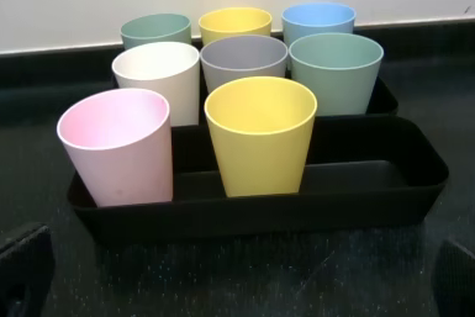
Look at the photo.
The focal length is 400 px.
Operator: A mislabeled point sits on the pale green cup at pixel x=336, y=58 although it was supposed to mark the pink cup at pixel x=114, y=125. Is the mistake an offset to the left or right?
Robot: right
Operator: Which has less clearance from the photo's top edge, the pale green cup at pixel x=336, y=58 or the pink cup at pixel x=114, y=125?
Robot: the pale green cup
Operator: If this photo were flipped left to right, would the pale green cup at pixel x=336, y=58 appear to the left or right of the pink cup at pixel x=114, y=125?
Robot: left
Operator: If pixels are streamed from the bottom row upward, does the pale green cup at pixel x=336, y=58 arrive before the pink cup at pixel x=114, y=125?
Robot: no
